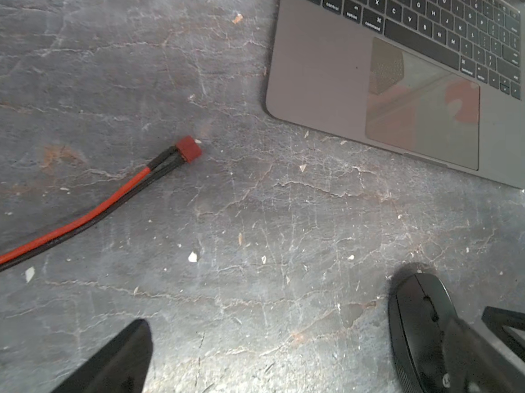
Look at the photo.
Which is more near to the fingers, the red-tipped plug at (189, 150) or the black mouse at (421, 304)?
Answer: the red-tipped plug
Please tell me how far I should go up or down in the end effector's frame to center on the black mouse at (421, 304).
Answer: down 10.8 cm
